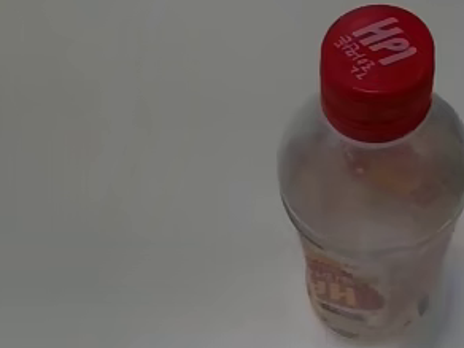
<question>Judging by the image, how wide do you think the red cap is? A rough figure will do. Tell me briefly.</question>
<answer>The physical width of the red cap comes out to 1 inch.</answer>
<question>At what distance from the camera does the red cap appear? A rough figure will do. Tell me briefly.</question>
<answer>The camera sees the red cap at a depth of 6 inches.</answer>
